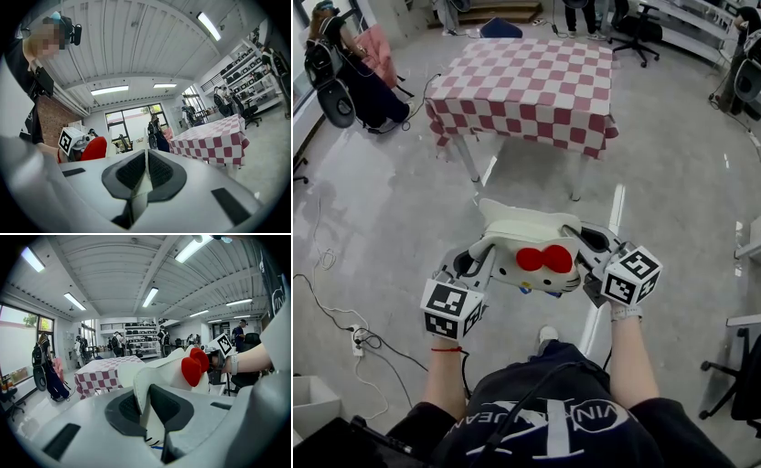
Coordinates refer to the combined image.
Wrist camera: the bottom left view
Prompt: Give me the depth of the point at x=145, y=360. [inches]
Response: About 160.2 inches from the camera.

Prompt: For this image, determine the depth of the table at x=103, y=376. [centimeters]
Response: The depth is 62.8 centimeters.

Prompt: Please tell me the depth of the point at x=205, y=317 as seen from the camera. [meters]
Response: 4.398 meters from the camera.

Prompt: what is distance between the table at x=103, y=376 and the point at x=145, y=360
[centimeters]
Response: ~347.1 centimeters

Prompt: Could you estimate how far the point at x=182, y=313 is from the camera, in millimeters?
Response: 4235 millimeters.

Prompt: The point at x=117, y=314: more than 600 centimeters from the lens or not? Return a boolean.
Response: false

